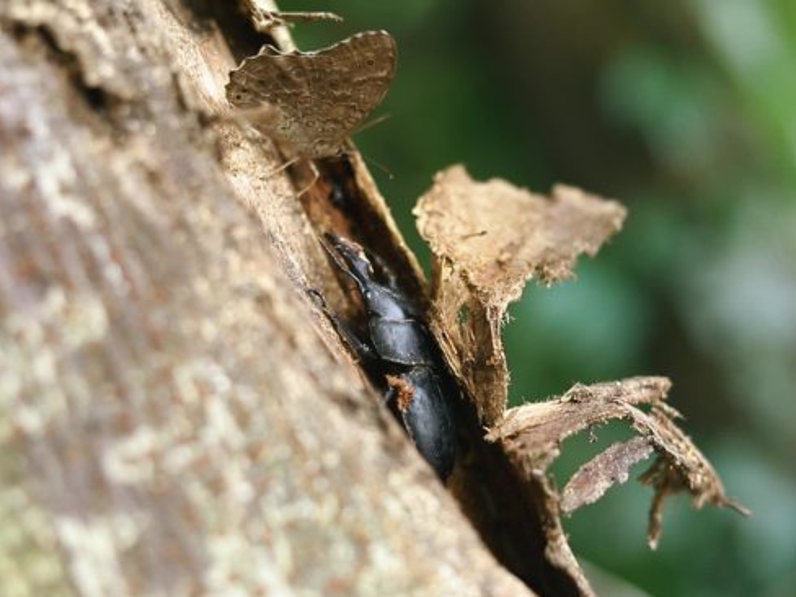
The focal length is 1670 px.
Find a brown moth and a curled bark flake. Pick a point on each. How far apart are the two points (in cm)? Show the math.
Brown moth: pixel (313, 92), depth ≈ 30.3 cm
Curled bark flake: pixel (499, 265), depth ≈ 32.0 cm
Offset in the image plane ≈ 4.6 cm
Depth offset = 32.0 − 30.3 = 1.7 cm
Total distance = √(offset in the image plane² + depth offset²) = √(4.6² + 1.7²) = 4.9 cm
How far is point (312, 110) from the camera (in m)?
0.30
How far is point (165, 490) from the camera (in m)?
0.23
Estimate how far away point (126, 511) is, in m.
0.22
